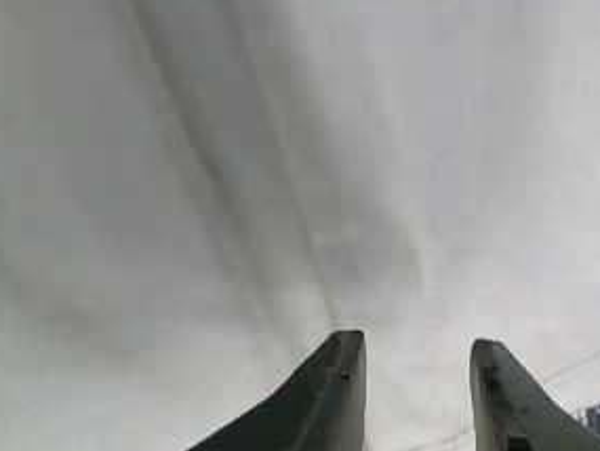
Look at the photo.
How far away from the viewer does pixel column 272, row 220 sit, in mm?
159

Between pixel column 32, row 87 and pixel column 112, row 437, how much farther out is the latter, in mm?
38

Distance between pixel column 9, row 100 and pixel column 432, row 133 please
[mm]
74

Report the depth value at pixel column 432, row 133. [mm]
159

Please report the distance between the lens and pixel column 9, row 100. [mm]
136

